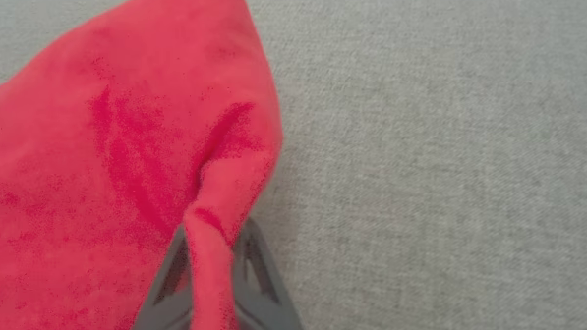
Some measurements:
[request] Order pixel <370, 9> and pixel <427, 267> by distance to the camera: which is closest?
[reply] Pixel <427, 267>.
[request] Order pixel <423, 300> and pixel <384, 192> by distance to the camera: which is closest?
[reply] Pixel <423, 300>.
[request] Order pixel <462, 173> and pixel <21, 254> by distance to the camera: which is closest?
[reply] Pixel <21, 254>.
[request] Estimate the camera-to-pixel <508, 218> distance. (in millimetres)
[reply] 152 millimeters.
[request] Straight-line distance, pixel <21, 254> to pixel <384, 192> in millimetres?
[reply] 112 millimeters.
